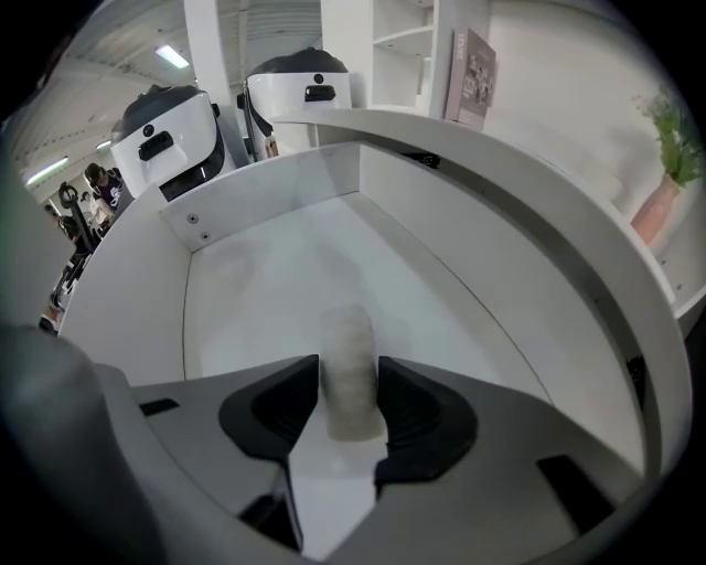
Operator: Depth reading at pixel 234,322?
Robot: Approximately 13.6 centimeters
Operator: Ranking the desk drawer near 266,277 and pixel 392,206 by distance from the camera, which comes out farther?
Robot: Pixel 392,206
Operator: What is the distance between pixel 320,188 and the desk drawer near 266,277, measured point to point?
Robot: Approximately 15.4 centimeters
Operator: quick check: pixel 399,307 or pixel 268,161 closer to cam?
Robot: Pixel 399,307
